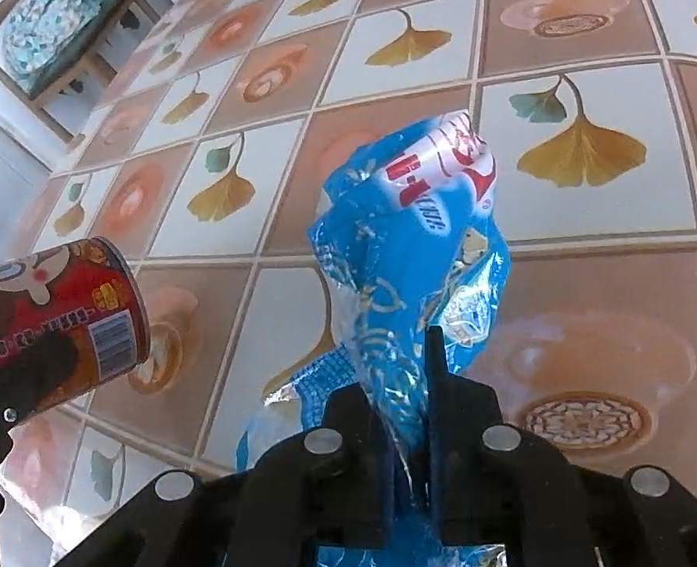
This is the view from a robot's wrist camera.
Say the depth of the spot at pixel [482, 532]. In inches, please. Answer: 2.5
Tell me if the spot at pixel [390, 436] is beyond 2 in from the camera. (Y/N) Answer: Y
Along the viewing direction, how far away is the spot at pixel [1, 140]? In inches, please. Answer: 56.8
